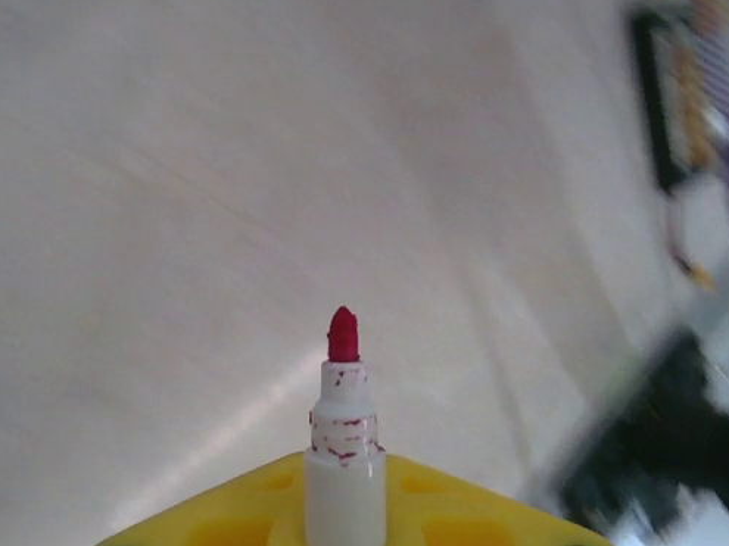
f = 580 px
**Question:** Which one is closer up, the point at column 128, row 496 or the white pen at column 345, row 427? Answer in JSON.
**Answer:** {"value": "white pen at column 345, row 427"}

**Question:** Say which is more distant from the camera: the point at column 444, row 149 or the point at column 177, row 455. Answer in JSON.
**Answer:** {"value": "point at column 444, row 149"}

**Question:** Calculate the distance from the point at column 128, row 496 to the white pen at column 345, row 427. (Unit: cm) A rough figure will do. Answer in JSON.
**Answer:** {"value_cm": 20}

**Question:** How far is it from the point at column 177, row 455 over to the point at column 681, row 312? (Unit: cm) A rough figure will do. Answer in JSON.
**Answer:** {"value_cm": 43}

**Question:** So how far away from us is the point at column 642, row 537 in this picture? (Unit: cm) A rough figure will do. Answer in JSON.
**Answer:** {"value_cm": 47}

